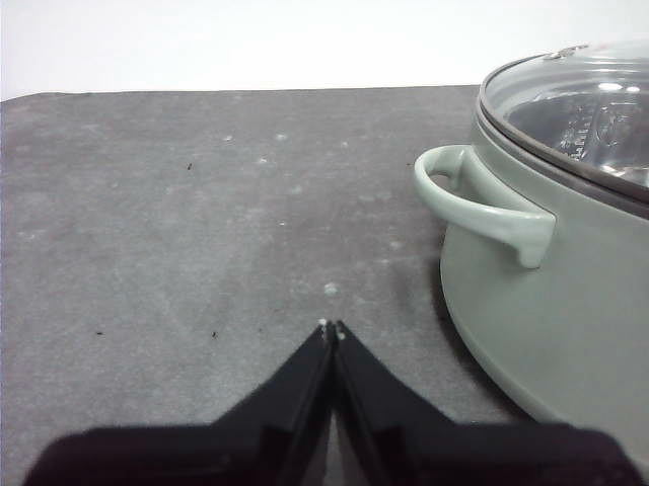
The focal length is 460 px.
Q1. How far is point (x=220, y=317) from where the picture was taken? Answer in inches. Just the number.
A1. 12.2

Q2. Of point (x=342, y=57) and point (x=501, y=325), which has the smaller depth?
A2. point (x=501, y=325)

Q3. Checking: how far is point (x=8, y=70) from my camera right now? Answer in inches. Just the number.
A3. 28.5

Q4. Give me the range from the camera to point (x=159, y=227). Answer in inches. Just the number.
A4. 15.9

Q5. What depth would a depth sensor at the camera report for point (x=248, y=205)? Answer in inches. Just the number.
A5. 17.1

Q6. Work out how far point (x=159, y=227) is from point (x=378, y=240). Answer in inches. Just the number.
A6. 7.5

